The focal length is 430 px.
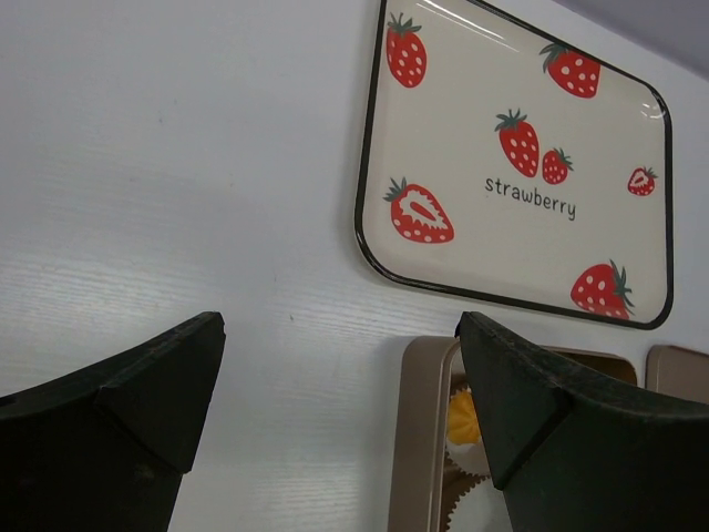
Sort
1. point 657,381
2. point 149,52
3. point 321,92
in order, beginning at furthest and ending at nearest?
1. point 657,381
2. point 321,92
3. point 149,52

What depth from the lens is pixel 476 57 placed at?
0.388 meters

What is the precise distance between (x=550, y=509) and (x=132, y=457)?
0.086 m

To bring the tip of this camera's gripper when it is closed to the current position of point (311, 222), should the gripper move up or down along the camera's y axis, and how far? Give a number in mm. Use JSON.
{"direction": "up", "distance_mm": 52}

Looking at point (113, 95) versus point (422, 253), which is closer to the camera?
point (113, 95)

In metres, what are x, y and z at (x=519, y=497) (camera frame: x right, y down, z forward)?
(0.037, 0.052, 0.099)

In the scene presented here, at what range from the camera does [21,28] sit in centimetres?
25.6

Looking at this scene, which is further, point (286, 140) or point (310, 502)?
point (286, 140)

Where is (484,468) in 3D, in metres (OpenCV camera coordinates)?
(0.094, 0.146, 0.320)

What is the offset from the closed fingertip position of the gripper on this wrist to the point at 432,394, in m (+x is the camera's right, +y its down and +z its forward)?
(0.055, 0.064, 0.137)

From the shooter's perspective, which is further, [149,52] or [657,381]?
[657,381]

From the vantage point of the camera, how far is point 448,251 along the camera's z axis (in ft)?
1.155

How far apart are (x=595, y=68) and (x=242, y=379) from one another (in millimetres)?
451

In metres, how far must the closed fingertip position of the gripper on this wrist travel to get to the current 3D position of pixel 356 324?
0.168

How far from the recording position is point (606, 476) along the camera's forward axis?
64 millimetres

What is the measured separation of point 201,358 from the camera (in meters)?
0.130

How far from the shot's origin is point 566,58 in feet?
1.396

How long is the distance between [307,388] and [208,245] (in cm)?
11.7

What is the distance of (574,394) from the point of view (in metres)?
0.077

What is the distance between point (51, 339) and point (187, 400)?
17.8 centimetres

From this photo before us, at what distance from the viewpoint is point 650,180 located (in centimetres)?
46.1

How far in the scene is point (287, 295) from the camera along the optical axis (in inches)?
11.78

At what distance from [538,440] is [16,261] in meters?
0.279

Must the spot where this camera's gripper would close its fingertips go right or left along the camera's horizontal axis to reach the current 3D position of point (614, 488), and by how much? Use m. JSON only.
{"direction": "right", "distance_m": 0.044}

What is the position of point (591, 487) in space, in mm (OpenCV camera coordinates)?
(37, 34, 69)

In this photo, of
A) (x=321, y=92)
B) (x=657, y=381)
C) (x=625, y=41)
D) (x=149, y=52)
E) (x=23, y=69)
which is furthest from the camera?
(x=625, y=41)

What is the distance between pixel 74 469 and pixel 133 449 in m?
0.019
